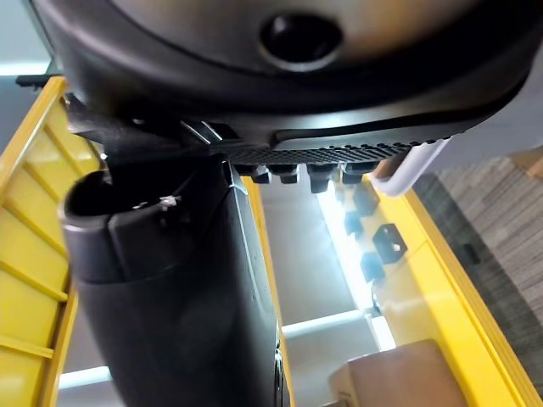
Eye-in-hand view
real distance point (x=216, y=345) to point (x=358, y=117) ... 60 millimeters
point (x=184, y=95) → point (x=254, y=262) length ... 49 millimeters
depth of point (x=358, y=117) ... 55 millimeters
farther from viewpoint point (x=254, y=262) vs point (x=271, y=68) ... Point (x=254, y=262)
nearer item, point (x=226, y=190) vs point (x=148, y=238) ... Point (x=148, y=238)
